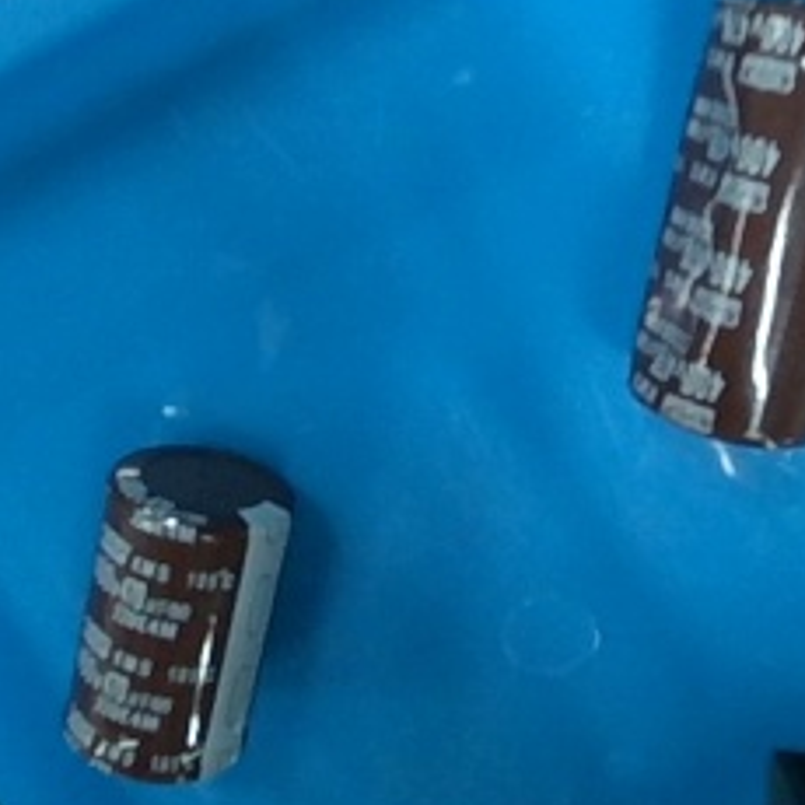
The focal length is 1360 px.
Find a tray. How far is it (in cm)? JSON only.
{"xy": [274, 155], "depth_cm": 21.2}
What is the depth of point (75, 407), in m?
0.225
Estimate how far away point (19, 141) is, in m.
0.209
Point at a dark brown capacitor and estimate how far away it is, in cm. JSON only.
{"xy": [197, 523], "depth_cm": 19.8}
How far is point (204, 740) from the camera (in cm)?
21.0
